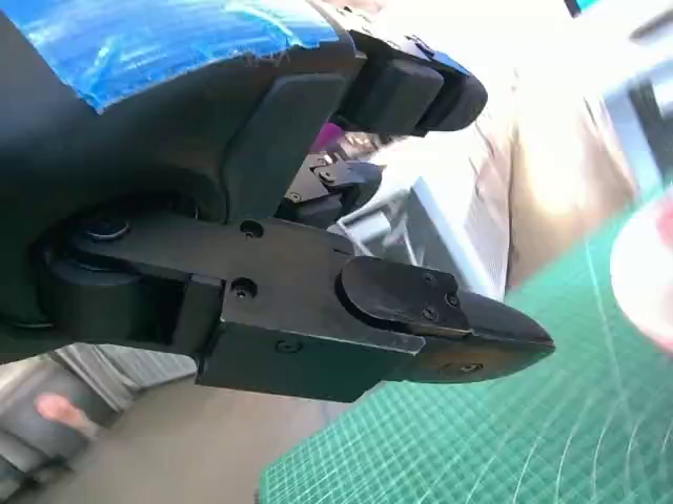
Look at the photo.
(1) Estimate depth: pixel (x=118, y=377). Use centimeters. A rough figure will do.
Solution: 262 cm
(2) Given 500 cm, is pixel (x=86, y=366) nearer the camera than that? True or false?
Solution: true
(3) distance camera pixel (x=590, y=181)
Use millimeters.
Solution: 1971 mm
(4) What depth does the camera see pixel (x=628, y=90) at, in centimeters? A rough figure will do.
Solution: 92 cm
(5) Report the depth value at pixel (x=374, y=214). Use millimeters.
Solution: 1374 mm
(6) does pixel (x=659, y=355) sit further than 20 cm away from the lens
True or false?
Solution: true
